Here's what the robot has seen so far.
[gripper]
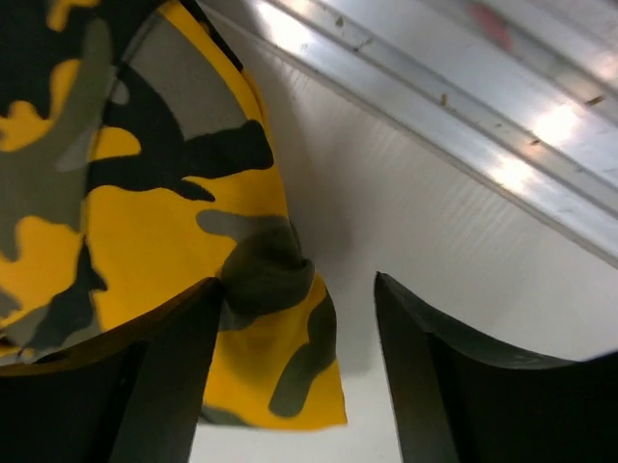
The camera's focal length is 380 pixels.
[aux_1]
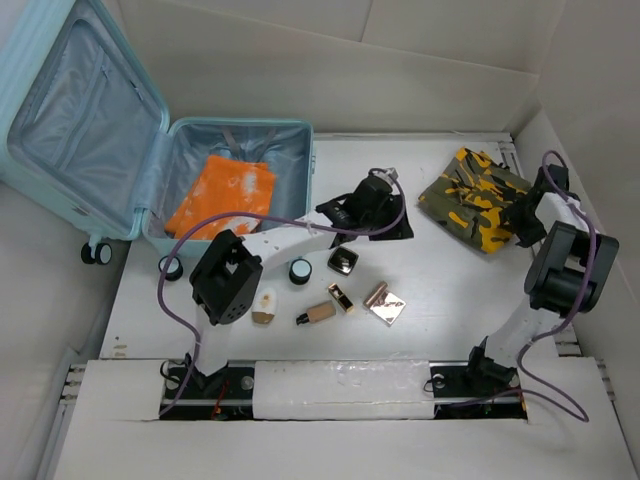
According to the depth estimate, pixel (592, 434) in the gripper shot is 4.0 cm from the camera.
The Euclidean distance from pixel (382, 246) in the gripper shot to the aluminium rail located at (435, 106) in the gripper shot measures 6.6 cm.
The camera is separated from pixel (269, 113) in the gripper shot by 16.2 cm.
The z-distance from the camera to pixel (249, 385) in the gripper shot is 16.4 cm.
